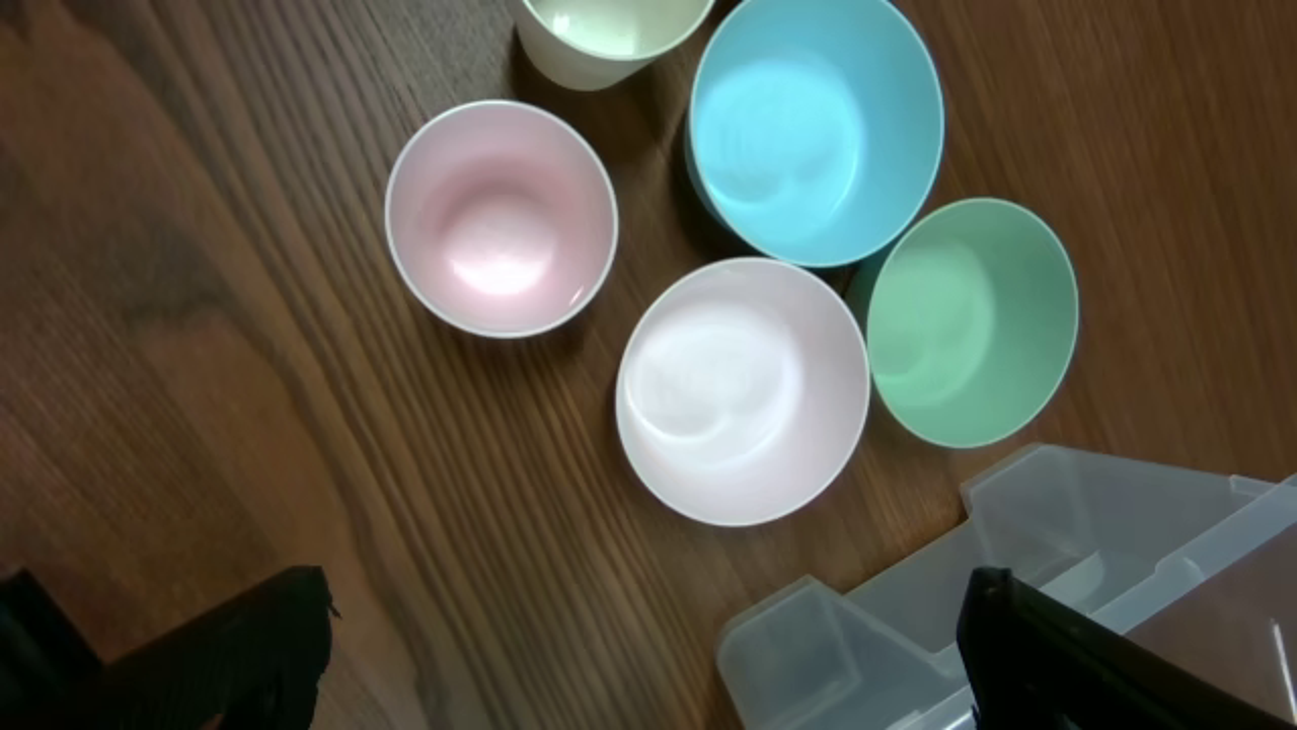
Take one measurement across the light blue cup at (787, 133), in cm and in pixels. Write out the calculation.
Physical span ≈ 11.4 cm
Endpoints: (690, 133), (943, 133)
Apparent span = 943 - 690 = 253 px
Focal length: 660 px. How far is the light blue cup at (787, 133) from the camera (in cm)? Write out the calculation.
Distance from the camera = focal length · physical span / apparent span = 660 · 11.4 / 253 = 29.7 cm
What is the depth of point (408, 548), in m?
0.31
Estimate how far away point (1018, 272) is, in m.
0.34
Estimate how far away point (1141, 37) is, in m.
0.37
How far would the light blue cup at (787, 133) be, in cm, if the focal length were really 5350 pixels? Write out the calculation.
Distance from the camera = focal length · physical span / apparent span = 5350 · 11.4 / 253 = 241.1 cm
